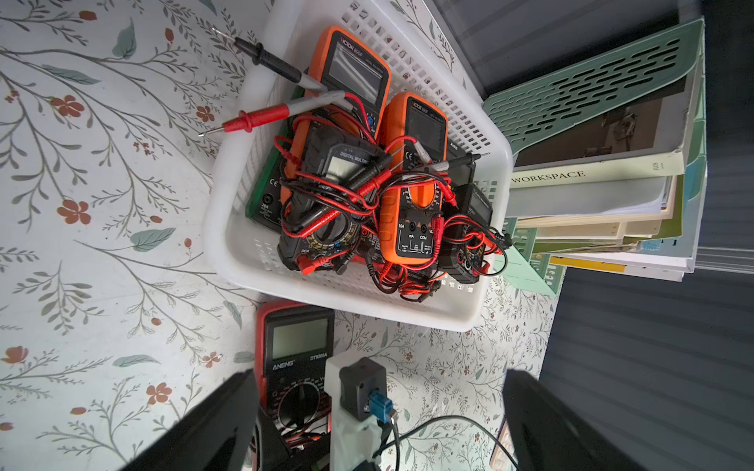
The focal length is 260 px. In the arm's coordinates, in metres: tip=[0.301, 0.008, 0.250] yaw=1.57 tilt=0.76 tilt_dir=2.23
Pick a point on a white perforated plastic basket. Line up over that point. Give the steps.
White perforated plastic basket: pixel (354, 303)
Spot straight below the gripper: (245, 278)
Error right in the picture ≈ 0.071 m
Error up in the picture ≈ -0.014 m
Picture right, in the arm's axes = (cos(yaw), sin(yaw)) = (cos(1.57), sin(1.57)) = (0.001, 1.000)
Picture up, in the arm's axes = (-sin(yaw), cos(yaw)) = (-1.000, 0.001)
Move = error right × picture right + error up × picture up = 0.071 × (0.001, 1.000) + (-0.014) × (-1.000, 0.001) = (0.014, 0.071) m
New position = tip + move = (0.301, 0.008) + (0.014, 0.071) = (0.315, 0.079) m
Distance to move = √(0.014² + 0.071²) = 0.072 m
Lined up to begin with (within 0.02 m)? 0.072 ≥ 0.02, so no
